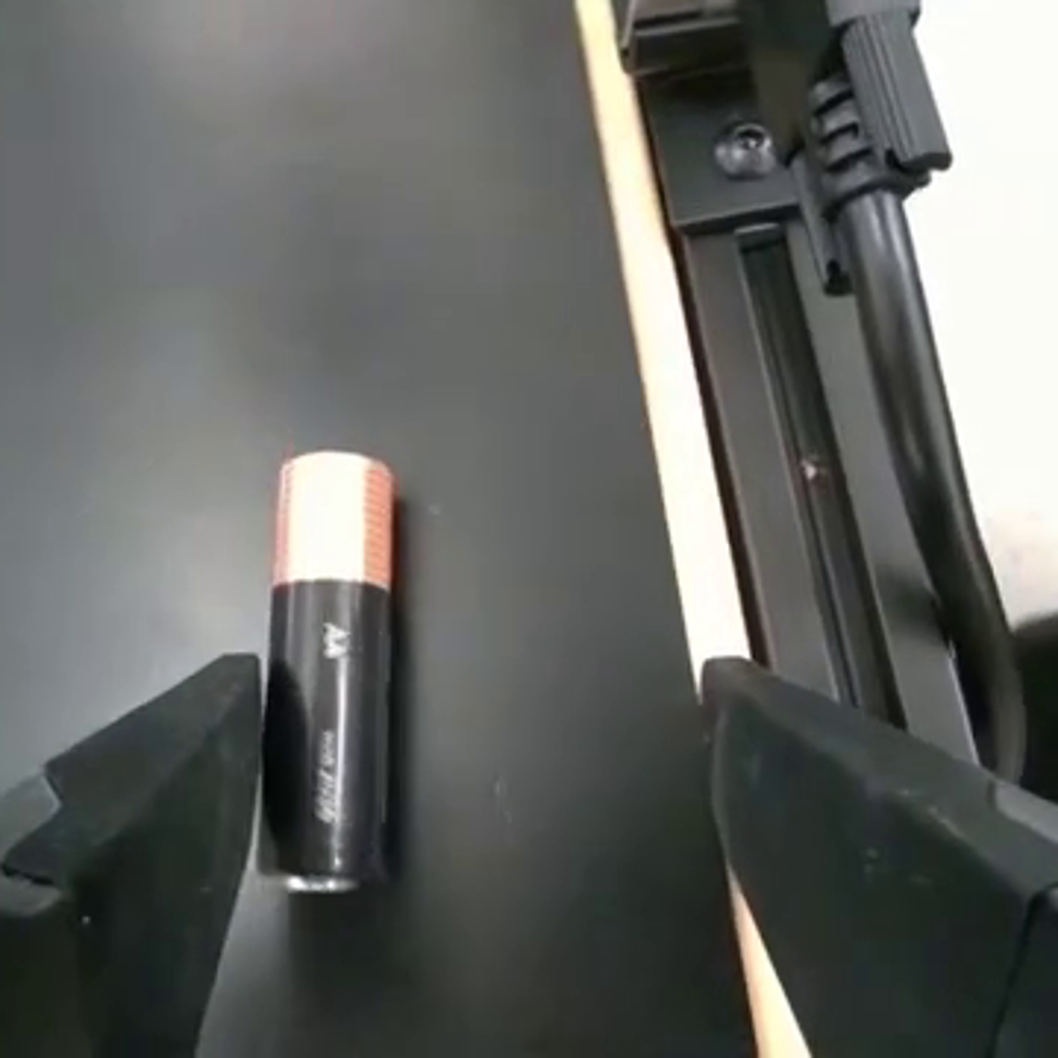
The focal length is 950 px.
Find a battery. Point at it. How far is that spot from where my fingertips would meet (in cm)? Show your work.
Where the fingertips would meet: at (479, 704), depth: about 11.0 cm
Battery: at (333, 571), depth: about 11.9 cm
Forward = object depth - fingertip depth = 11.9 - 11.0 = 0.9 cm
Right of the fingertips: about -1.7 cm
Down from the fingertips: about -1.5 cm
Total distance = sqrt(forward^2 + right^2 + down^2) = sqrt(0.9^2 + (-1.7)^2 + (-1.5)^2) = 2.4 cm
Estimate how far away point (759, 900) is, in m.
0.090
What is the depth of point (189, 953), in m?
0.082
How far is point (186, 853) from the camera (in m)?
0.079
